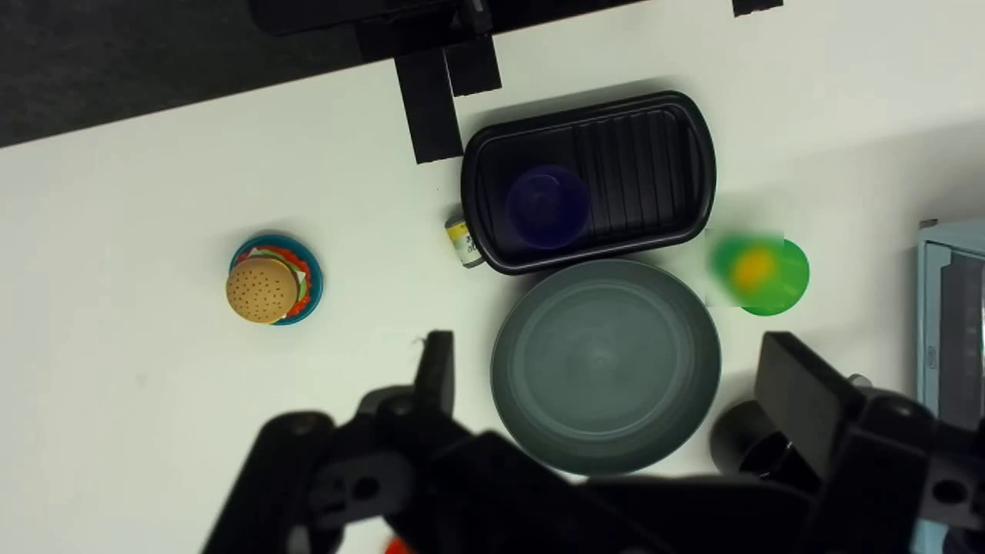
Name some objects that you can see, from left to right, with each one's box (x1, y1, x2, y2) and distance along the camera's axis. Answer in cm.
toy hamburger: [226, 235, 324, 325]; 56.1 cm
blue bowl: [229, 234, 325, 325]; 61.7 cm
small yellow can: [445, 215, 484, 269]; 60.5 cm
black tray: [462, 92, 716, 275]; 58.9 cm
gray plate: [491, 259, 720, 475]; 64.5 cm
blue bowl: [506, 165, 589, 249]; 53.6 cm
black mug: [710, 401, 820, 494]; 60.7 cm
light blue toaster oven: [913, 219, 985, 554]; 59.6 cm

